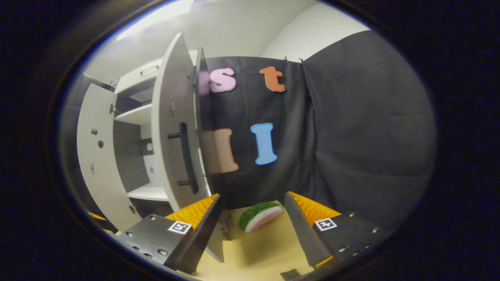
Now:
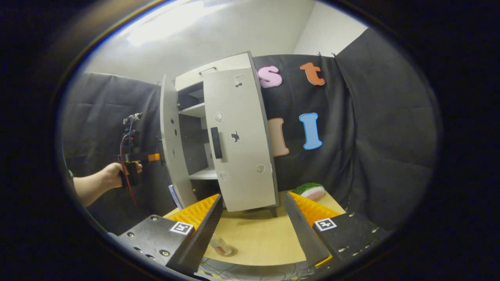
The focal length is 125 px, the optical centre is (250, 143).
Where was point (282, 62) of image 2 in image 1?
[240, 65]
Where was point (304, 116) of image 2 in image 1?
[257, 127]
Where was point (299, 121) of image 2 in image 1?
[251, 132]
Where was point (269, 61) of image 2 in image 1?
[226, 62]
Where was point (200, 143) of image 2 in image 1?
[138, 156]
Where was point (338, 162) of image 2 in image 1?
[296, 177]
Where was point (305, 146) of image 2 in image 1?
[257, 161]
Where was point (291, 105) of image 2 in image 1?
[243, 113]
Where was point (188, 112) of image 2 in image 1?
[126, 117]
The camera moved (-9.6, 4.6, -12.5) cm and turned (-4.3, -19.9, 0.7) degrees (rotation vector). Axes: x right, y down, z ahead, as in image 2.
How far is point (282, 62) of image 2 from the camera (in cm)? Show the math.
In image 1: (240, 65)
Lens distortion: too large to triangulate
Depth ≈ 86.7 cm
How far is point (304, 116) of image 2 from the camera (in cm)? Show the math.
In image 1: (257, 127)
Lens distortion: too large to triangulate
Depth ≈ 88.7 cm
